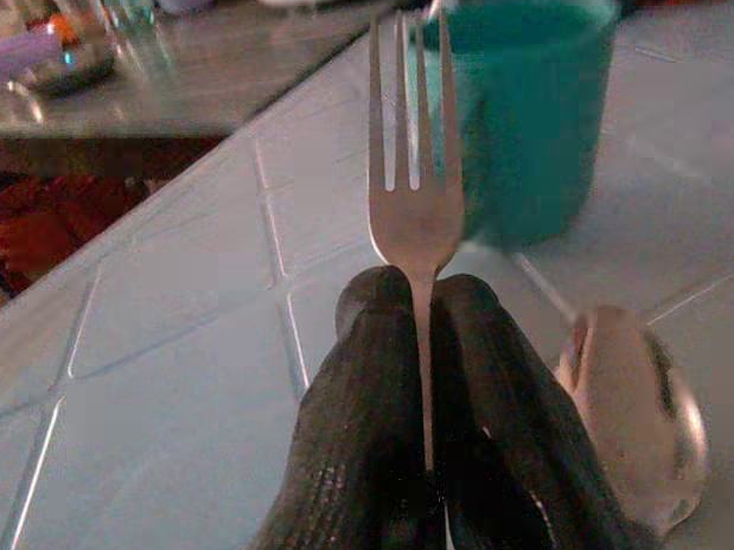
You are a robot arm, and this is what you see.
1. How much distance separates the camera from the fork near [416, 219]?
Maybe 108 mm.
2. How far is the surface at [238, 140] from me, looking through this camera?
Depth: 365 mm.
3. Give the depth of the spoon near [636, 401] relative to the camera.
Close to 126 mm.
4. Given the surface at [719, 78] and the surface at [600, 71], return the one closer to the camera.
It looks like the surface at [600, 71] is nearer.
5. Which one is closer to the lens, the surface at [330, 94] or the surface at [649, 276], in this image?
Closer: the surface at [649, 276]
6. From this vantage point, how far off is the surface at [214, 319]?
Around 213 mm.
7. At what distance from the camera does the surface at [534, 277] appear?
Depth: 194 mm.
